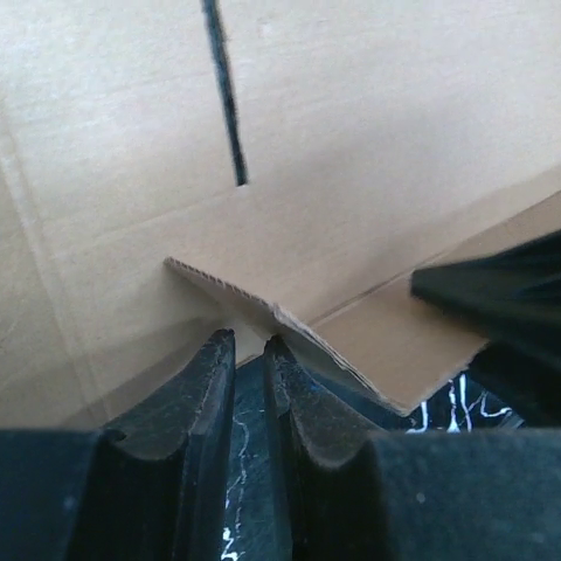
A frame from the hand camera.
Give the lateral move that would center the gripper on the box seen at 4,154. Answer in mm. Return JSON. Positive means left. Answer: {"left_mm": 57}
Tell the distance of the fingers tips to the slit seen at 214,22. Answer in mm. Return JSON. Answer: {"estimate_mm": 93}
